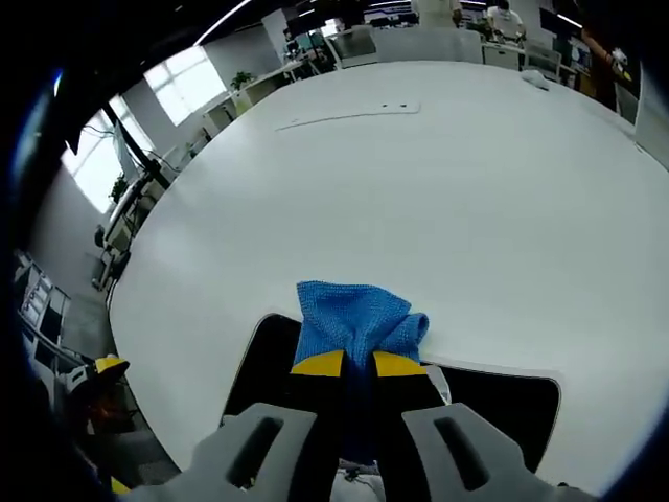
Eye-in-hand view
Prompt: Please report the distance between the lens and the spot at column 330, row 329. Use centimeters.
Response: 11.0cm.

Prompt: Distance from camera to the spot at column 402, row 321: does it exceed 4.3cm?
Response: Yes.

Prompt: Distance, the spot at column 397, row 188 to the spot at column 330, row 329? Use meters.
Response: 0.152m.

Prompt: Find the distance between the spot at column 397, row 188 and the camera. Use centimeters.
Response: 20.4cm.

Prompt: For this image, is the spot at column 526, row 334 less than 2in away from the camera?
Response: No.

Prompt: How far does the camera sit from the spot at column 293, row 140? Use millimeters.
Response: 339mm.

